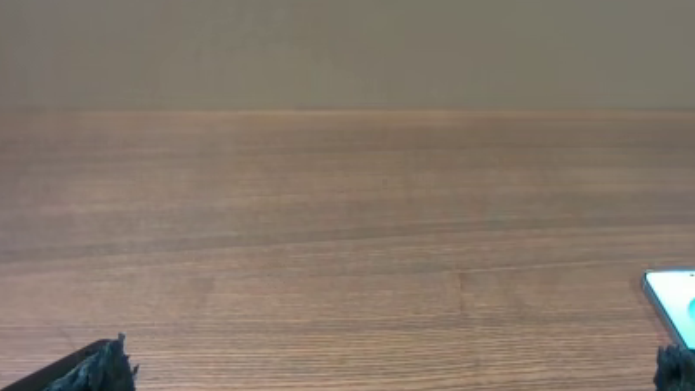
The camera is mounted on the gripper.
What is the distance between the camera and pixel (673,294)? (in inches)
Approximately 13.8 in.
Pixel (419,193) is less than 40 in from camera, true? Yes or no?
Yes.
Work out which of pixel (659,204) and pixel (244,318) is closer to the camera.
Pixel (244,318).
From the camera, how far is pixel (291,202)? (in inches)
Approximately 18.5 in.
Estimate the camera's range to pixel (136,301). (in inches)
Approximately 14.8 in.
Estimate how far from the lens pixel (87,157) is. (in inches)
Approximately 21.4 in.
